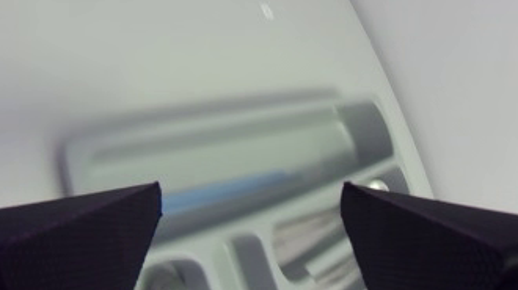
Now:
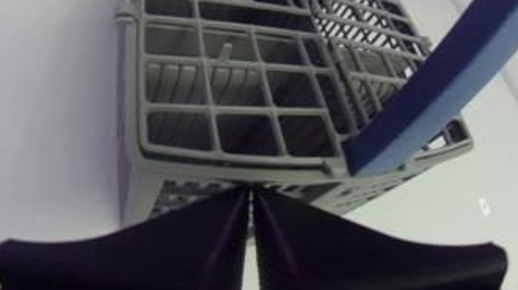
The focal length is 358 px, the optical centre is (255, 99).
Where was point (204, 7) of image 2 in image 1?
out of view
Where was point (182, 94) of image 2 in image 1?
out of view
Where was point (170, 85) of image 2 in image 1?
out of view
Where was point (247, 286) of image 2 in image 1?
out of view
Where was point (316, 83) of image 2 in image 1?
out of view
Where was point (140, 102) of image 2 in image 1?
out of view
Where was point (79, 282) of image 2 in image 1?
on the gripper
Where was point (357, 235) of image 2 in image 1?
on the gripper
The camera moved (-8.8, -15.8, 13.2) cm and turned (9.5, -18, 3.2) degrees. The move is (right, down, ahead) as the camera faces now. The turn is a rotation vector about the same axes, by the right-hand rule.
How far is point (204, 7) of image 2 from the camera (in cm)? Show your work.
Match in image 1: out of view, so can't triangulate
Depth ≈ 12.1 cm
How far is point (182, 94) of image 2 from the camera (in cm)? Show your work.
Match in image 1: out of view, so can't triangulate
Depth ≈ 10.2 cm
